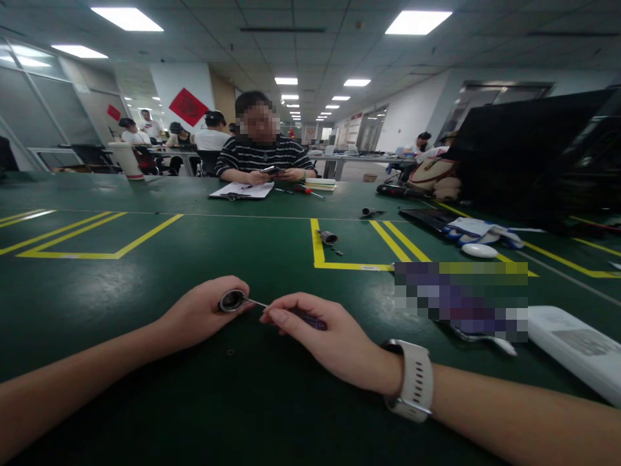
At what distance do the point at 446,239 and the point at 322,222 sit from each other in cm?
31.1

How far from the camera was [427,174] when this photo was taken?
91.8cm

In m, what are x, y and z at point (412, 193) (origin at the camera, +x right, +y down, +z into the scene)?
(0.402, -0.210, 0.855)

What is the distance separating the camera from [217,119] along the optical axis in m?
2.081

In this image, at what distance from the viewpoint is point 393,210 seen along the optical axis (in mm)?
720

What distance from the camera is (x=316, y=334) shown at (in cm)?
17.9

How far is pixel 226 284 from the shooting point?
0.752 ft

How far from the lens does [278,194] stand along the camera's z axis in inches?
31.69

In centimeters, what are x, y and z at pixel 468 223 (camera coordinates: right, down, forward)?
(39.2, -3.1, 55.3)

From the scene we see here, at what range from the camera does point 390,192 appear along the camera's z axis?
34.76 inches

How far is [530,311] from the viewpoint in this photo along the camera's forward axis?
0.289 m

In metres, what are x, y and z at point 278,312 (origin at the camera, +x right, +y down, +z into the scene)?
(-0.032, 0.104, 0.196)

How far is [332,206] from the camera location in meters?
0.718
